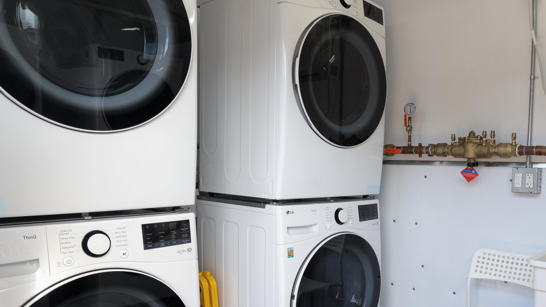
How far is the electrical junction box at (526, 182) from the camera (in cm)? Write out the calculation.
Endpoints: (511, 180), (541, 180)
True size ≈ 14.5 cm
Size in the image = 541 - 511 = 30 px
Focal length ≈ 460 px
Depth = focal length * true size / size in the image = 460 * 14.5 / 30 = 222.3 cm
